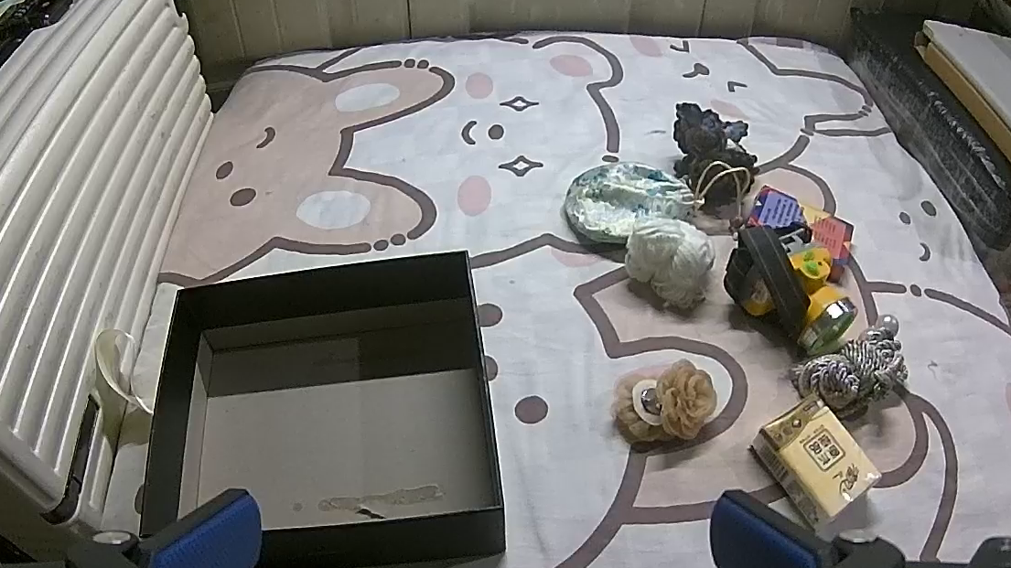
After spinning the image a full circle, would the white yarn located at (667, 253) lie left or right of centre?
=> right
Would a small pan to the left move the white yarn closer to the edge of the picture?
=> yes
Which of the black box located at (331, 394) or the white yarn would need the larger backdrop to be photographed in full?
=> the black box
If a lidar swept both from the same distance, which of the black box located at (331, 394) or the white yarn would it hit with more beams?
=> the black box
